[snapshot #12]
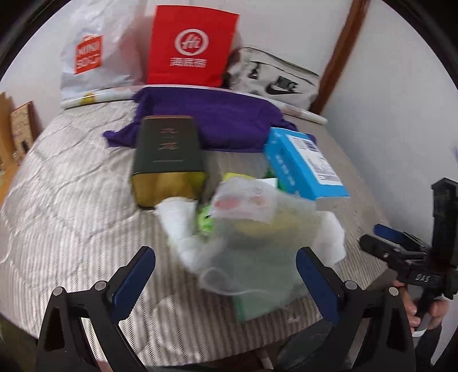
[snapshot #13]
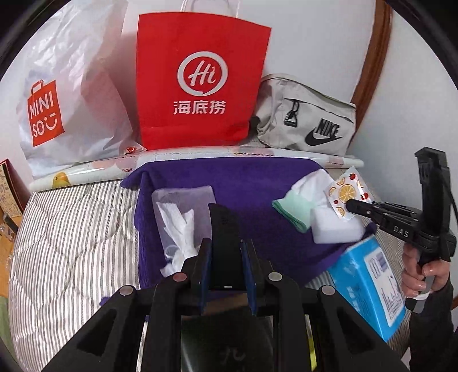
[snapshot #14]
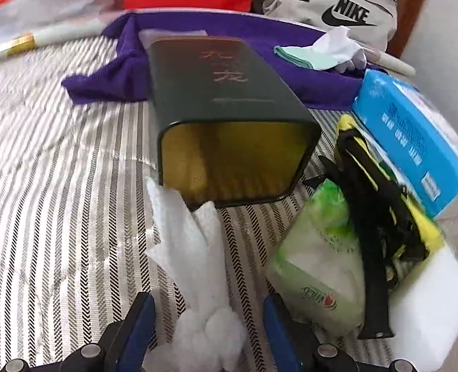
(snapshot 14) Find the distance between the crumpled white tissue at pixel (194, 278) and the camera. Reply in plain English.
The distance between the lens and the crumpled white tissue at pixel (194, 278) is 11 cm.
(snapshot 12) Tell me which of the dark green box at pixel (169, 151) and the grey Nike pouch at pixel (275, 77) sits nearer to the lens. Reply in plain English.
The dark green box at pixel (169, 151) and the grey Nike pouch at pixel (275, 77) differ in depth, and the closer of them is the dark green box.
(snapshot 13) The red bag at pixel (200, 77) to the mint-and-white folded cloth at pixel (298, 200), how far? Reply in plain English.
A string stretched from the red bag at pixel (200, 77) to the mint-and-white folded cloth at pixel (298, 200) would measure 27 cm.
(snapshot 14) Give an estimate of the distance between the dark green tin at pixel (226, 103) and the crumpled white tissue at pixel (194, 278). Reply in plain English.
The straight-line distance between the dark green tin at pixel (226, 103) and the crumpled white tissue at pixel (194, 278) is 8 cm.
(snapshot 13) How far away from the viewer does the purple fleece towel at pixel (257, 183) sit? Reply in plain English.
The z-distance from the camera to the purple fleece towel at pixel (257, 183) is 30 cm.
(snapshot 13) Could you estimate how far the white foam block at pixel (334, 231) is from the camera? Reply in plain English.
The camera is separated from the white foam block at pixel (334, 231) by 21 cm.
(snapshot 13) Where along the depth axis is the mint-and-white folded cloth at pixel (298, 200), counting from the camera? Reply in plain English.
The depth at the mint-and-white folded cloth at pixel (298, 200) is 27 cm.
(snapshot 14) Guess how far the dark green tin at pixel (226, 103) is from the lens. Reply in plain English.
The z-distance from the camera to the dark green tin at pixel (226, 103) is 12 cm.
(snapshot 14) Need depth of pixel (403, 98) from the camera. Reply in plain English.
Seen from the camera, pixel (403, 98) lies at a depth of 21 cm.
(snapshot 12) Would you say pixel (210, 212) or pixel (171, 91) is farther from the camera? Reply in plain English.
Comparing how far pixel (210, 212) and pixel (171, 91) are from the camera, the farther is pixel (171, 91).
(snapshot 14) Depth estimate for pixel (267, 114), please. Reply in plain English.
The camera is separated from pixel (267, 114) by 12 cm.
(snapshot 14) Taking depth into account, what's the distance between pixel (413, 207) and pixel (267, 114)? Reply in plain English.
The segment joining pixel (413, 207) and pixel (267, 114) has a length of 9 cm.
